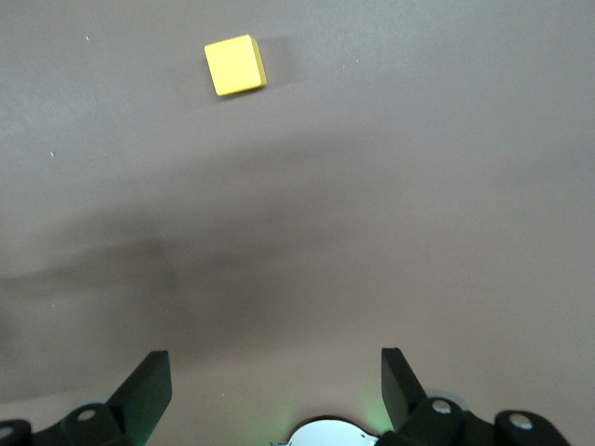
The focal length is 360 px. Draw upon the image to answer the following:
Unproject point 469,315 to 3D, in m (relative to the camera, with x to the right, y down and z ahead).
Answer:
(0.243, 0.131, 0.514)

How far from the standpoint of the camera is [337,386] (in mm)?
576

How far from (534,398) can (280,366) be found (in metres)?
0.404

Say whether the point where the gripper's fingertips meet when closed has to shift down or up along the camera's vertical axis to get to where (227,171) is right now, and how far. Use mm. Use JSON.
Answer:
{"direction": "up", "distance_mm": 127}

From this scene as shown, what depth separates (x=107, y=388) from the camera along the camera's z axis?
606mm

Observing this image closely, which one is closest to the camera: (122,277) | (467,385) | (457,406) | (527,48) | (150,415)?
(457,406)

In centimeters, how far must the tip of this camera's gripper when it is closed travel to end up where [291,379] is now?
45.4

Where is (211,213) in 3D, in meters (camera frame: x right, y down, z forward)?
(-0.117, -0.015, 0.479)

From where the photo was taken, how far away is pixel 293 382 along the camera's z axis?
57.8 cm

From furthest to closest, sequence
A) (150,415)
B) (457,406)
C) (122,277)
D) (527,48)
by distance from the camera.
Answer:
(122,277) → (527,48) → (150,415) → (457,406)

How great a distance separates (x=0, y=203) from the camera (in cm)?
49.1

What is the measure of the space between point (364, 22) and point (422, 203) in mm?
222

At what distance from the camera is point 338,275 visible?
50.3cm

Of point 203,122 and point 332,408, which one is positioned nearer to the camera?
point 203,122

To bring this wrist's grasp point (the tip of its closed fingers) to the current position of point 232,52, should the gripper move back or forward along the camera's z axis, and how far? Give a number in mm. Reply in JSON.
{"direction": "forward", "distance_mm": 205}

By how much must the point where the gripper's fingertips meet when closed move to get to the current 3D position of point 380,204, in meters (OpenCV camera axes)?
(0.114, -0.085, 0.298)

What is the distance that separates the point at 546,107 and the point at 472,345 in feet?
1.113

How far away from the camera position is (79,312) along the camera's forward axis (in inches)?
21.69

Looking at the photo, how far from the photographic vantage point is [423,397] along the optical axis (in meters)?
0.114

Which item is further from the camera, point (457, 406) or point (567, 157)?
point (567, 157)

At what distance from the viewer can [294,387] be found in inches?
22.94

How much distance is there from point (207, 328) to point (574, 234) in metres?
0.524

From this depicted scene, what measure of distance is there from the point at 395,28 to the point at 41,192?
494mm

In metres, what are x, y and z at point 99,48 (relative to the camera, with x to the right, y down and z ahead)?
(-0.233, -0.204, 0.413)

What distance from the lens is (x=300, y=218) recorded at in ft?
1.558

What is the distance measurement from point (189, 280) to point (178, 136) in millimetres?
204

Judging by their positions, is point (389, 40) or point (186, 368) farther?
point (186, 368)
